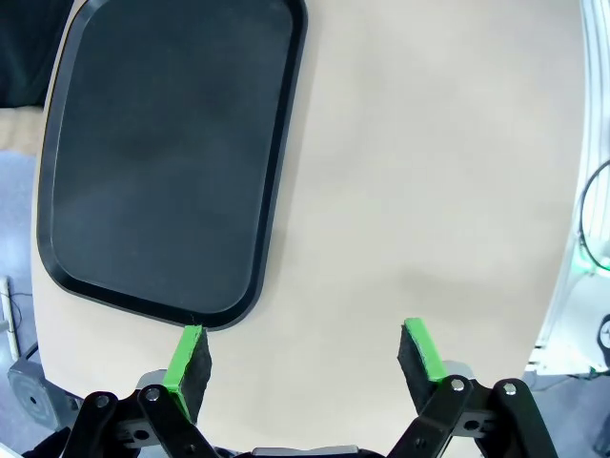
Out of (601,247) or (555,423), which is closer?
(601,247)

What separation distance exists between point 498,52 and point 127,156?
0.38 meters

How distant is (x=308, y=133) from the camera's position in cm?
29.3

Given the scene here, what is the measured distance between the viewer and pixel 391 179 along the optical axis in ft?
0.97

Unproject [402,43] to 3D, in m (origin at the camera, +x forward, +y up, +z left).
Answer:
(0.275, 0.176, -0.091)

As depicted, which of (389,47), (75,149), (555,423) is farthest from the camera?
(555,423)

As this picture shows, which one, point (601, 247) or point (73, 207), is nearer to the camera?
point (73, 207)

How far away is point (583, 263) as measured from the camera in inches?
16.63

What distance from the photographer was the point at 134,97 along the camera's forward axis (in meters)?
0.29

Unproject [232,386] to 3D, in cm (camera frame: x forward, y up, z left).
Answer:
(33.6, -16.0, 7.6)

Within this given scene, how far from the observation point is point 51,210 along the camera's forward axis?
314 mm

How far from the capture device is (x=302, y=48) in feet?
0.90

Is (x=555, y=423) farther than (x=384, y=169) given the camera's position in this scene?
Yes

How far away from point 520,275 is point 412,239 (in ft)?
0.42

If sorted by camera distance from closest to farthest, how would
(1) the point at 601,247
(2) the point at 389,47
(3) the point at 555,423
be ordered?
(2) the point at 389,47 < (1) the point at 601,247 < (3) the point at 555,423

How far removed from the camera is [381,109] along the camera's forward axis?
0.940ft

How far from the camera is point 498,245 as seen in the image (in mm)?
300

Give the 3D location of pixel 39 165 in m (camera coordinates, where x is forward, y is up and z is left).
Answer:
(0.302, 0.078, 0.298)

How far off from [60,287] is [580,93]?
2.032ft

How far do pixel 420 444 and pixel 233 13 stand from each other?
0.34 m

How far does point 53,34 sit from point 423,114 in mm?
424

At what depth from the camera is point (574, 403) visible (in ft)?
4.04

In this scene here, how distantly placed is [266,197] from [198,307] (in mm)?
126
